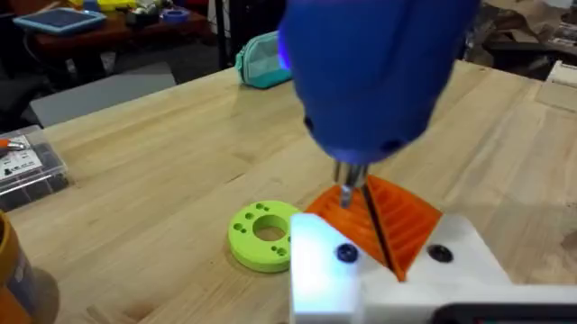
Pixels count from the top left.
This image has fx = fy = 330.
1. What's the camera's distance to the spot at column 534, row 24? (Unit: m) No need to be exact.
It's 1.45 m away.
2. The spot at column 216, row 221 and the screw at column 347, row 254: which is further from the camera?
The spot at column 216, row 221 is deeper.
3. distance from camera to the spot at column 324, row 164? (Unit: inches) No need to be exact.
Roughly 19 in.
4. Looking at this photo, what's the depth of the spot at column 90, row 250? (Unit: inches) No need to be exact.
I'd say 13 in.
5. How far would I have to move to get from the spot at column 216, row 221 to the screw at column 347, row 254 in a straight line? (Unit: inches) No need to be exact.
About 11 in apart.
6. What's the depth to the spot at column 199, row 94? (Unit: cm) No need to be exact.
The spot at column 199, row 94 sits about 63 cm away.
